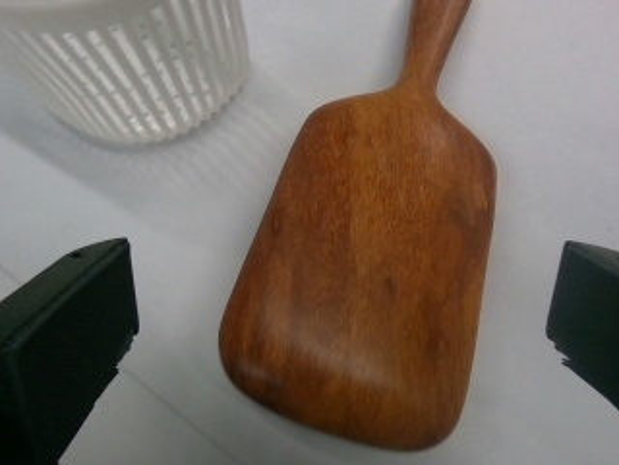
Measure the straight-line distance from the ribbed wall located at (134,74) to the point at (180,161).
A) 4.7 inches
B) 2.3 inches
B) 2.3 inches
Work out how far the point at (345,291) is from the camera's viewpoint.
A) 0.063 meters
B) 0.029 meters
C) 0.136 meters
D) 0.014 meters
C) 0.136 meters
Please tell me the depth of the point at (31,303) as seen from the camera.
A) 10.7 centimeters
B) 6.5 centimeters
B) 6.5 centimeters
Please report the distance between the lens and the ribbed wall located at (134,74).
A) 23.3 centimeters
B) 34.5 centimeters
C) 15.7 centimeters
C) 15.7 centimeters
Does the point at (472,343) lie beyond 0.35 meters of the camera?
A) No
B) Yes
A) No
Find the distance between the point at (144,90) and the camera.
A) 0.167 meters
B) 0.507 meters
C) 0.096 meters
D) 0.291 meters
A) 0.167 meters
